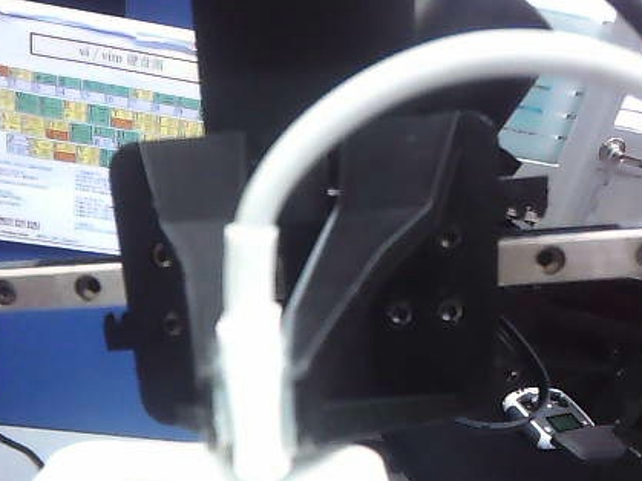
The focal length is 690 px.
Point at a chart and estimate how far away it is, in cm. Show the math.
Position in the image: (58, 121)
Edges: (50, 246), (81, 29)
Span in pixels = √((81 - 50)² + (246 - 29)²) = 219 px
Actual span ≈ 20.0 cm
Distance from the camera = focal length × actual span / span in pixels = 690 × 20.0 / 219 = 63.0 cm
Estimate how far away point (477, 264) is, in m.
0.14
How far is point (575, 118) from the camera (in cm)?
188.7
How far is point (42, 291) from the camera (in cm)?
16.7
